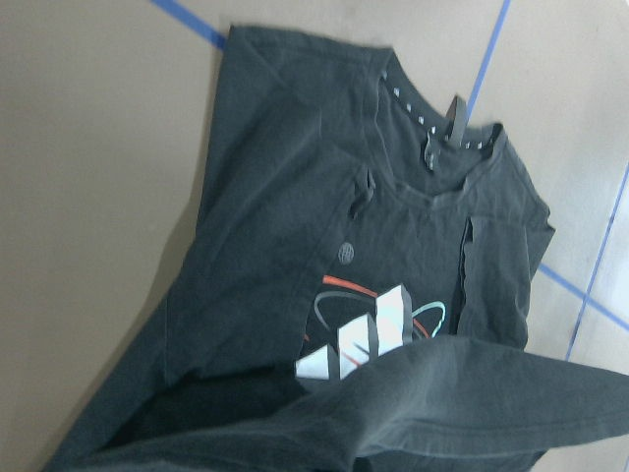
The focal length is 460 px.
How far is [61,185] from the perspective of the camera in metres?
0.280

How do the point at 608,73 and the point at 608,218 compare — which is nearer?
the point at 608,73

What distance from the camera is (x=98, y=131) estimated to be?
0.288 m

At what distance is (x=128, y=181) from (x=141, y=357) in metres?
0.122

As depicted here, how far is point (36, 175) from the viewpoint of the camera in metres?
0.272

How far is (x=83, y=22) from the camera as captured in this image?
0.900 ft

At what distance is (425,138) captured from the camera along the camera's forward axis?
1.474 feet

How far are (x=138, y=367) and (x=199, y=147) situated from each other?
0.523 feet

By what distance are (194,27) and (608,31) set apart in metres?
0.594

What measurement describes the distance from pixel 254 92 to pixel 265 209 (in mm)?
87

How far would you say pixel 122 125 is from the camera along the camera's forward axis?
295mm

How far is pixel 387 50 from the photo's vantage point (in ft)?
1.300

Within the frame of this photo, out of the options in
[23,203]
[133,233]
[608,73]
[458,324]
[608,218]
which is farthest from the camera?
[608,218]

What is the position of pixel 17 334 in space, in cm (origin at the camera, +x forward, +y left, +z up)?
(27.7, 18.1, -5.8)

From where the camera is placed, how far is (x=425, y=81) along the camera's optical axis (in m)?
0.441

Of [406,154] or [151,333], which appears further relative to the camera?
[406,154]

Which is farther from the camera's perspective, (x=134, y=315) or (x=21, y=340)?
(x=134, y=315)

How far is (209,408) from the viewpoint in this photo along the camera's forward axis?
346 mm

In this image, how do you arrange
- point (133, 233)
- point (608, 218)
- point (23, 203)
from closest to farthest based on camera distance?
point (23, 203)
point (133, 233)
point (608, 218)

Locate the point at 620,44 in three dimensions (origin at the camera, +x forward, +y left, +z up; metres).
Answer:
(0.648, -0.436, 0.277)

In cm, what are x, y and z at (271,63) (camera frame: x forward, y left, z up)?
(33.8, 3.2, 13.0)

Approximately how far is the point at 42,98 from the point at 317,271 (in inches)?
9.26

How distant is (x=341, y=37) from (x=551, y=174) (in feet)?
1.192
